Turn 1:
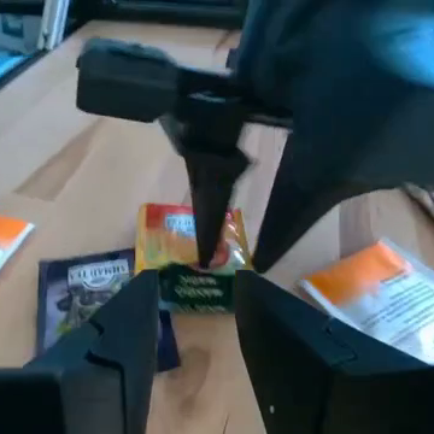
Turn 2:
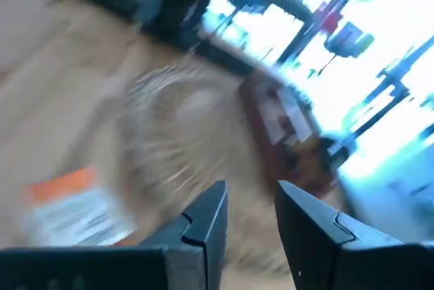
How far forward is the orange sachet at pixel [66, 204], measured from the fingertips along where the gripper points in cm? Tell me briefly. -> About 9.6 cm, forward only.
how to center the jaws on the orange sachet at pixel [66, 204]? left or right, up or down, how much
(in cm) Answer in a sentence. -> Jog 15.4 cm to the left and 7.0 cm down.
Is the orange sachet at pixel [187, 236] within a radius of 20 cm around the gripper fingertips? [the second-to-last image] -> Yes.
